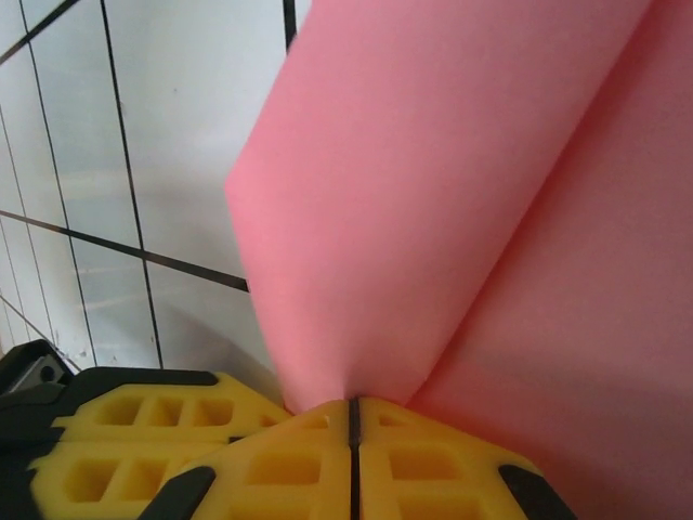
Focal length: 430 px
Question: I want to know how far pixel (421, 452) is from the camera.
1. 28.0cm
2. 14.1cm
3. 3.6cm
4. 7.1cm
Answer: 4

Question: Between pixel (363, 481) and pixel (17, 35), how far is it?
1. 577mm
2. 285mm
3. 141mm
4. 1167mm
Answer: 2

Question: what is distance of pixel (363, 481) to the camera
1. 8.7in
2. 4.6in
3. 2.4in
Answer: 3

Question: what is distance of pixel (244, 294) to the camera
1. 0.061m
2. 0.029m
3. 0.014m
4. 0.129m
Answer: 4

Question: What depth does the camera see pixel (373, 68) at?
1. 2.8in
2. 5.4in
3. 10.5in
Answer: 1

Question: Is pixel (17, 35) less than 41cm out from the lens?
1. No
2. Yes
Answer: 2

